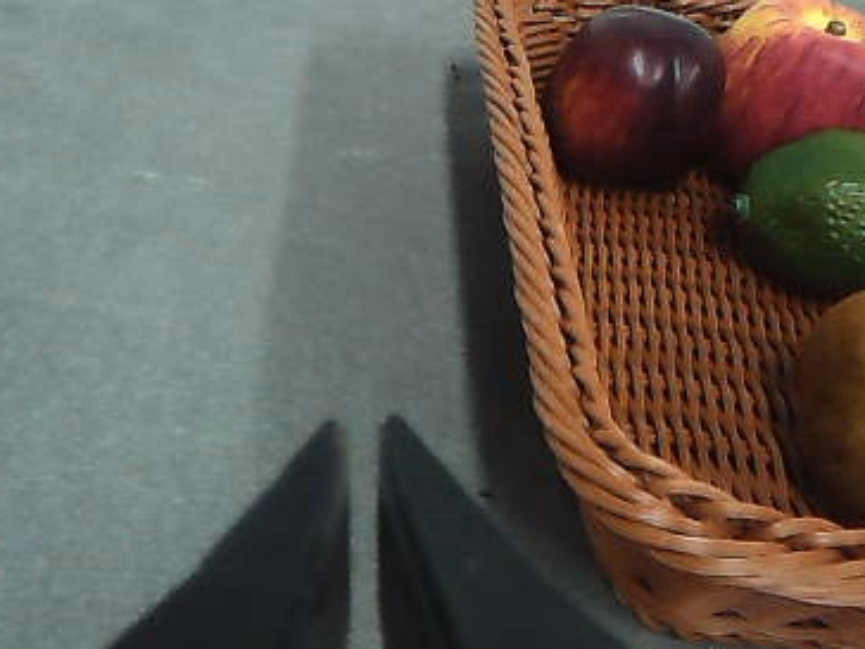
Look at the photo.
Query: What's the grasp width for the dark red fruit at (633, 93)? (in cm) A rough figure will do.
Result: 6 cm
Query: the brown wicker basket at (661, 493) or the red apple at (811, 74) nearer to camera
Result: the brown wicker basket
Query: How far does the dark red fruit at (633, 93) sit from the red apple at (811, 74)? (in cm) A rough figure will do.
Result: 6 cm
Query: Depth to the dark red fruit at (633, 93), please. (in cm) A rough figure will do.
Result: 37 cm
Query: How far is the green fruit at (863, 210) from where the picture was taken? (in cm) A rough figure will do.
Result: 33 cm
